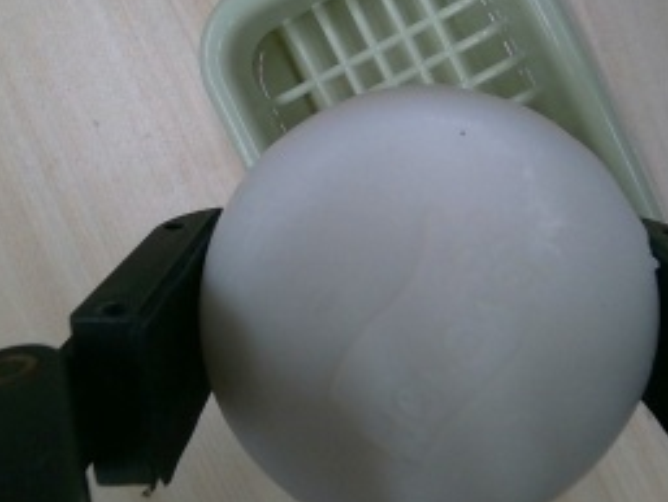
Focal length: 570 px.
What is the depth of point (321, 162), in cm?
7.3
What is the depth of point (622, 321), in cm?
7.3
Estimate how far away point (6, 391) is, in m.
0.059
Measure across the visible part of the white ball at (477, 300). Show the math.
Actual span ≈ 6.2 cm
Edges: (204, 300), (656, 300)
Span in the image = 656 - 204 = 452 px
